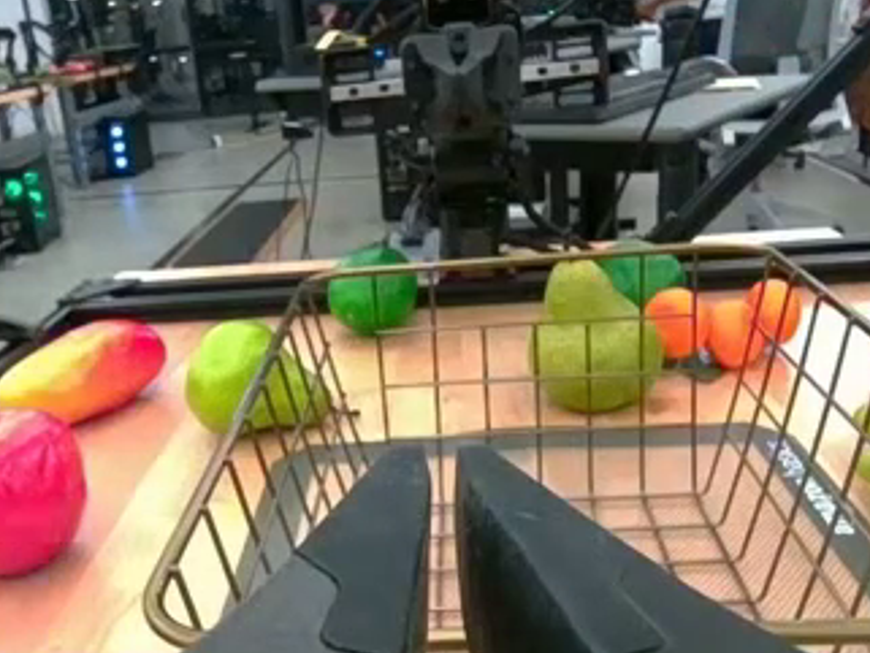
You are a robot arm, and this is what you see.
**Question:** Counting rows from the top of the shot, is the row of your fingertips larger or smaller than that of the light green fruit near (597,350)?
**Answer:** The row number is larger for the fingertips.

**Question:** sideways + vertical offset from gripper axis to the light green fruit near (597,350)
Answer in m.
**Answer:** The gripper should go 0.128 meters right and 0.124 meters down.

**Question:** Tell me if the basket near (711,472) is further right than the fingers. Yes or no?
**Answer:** yes

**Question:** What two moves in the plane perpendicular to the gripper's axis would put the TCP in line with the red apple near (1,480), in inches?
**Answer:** The alignment correction needed for the red apple near (1,480) in gripper coordinates is 6.8 inches left and 5.5 inches down.

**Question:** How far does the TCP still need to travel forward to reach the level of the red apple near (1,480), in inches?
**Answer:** 10.0 inches or so.

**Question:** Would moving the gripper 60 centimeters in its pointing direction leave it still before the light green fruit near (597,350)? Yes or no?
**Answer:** no

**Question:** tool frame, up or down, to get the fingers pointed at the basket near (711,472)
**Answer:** In the tool frame, pointing straight at the basket near (711,472) requires the gripper to move down.

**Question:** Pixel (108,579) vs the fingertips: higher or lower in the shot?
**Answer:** In the shot, pixel (108,579) appears lower than the fingertips.

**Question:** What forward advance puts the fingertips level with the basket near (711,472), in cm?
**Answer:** The basket near (711,472): 30.7 centimeters.

